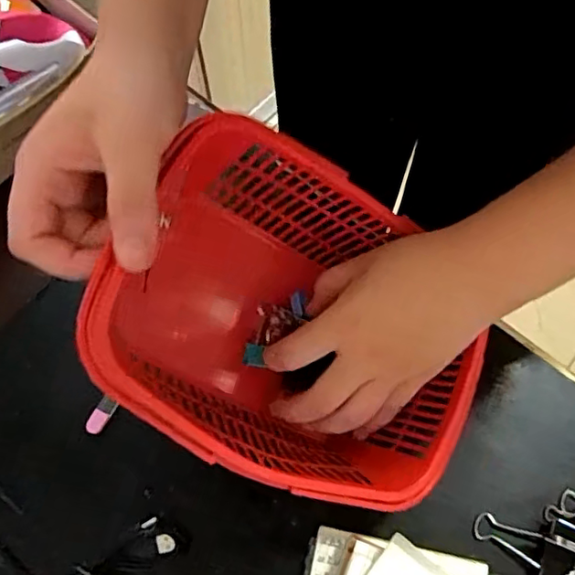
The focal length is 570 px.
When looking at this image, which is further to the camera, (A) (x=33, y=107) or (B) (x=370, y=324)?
(A) (x=33, y=107)

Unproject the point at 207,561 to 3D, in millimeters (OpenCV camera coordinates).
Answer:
(-49, 174, 361)

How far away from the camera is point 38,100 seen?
424 mm

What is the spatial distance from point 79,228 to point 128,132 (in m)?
0.051

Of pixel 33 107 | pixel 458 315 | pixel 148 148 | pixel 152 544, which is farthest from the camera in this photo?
pixel 33 107

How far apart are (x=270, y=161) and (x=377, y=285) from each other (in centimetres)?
8.9

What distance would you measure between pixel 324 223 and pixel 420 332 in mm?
92

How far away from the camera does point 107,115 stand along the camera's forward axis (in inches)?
9.83

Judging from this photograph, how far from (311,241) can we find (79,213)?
15.4 centimetres

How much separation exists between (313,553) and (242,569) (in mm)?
48

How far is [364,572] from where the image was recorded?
1.011 ft

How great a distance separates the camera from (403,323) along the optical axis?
1.002 feet

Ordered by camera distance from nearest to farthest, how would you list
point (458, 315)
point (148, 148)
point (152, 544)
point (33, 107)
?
point (148, 148)
point (458, 315)
point (152, 544)
point (33, 107)

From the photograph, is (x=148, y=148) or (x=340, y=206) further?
(x=340, y=206)

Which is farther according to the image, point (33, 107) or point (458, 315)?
point (33, 107)

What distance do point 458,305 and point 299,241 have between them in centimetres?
11.9

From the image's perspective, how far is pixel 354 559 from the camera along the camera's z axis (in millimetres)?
313

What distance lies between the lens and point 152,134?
251mm

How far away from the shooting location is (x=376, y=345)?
309 millimetres

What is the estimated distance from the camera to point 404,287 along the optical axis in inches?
12.00

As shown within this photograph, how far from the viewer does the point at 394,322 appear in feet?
1.005

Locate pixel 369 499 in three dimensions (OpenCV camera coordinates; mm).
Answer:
(44, 112, 297)

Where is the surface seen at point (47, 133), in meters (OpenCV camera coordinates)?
(-0.104, -0.067, 0.255)
